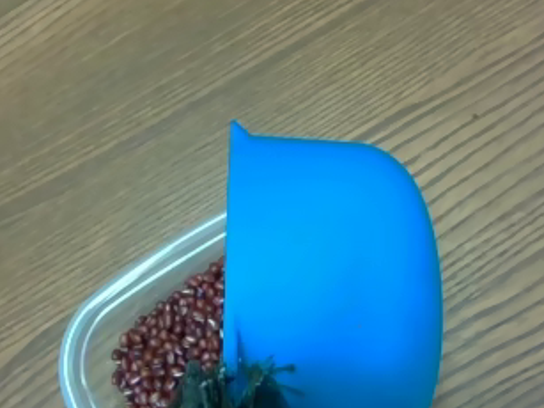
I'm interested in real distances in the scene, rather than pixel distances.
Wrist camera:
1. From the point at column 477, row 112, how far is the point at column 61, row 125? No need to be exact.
~284 millimeters
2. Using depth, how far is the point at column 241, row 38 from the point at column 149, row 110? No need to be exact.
~84 millimeters
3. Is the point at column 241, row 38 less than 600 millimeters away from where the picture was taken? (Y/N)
Y
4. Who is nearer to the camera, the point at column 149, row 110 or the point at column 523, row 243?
The point at column 523, row 243
